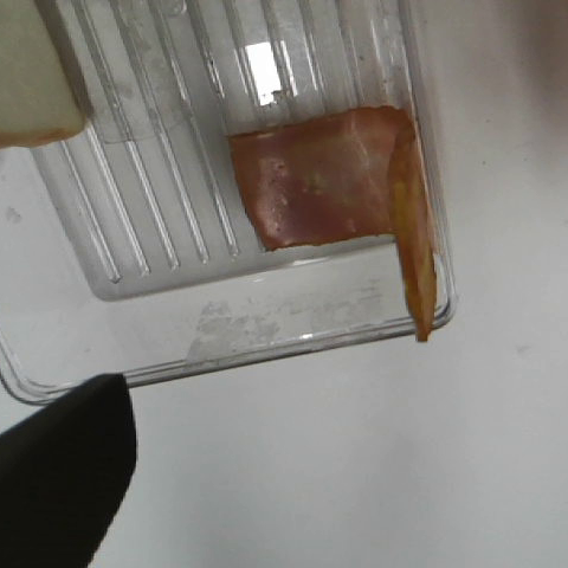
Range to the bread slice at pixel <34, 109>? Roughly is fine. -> roughly 6 inches
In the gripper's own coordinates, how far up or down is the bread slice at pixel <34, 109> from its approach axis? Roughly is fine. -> 2 inches up
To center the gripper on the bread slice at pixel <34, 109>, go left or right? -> left
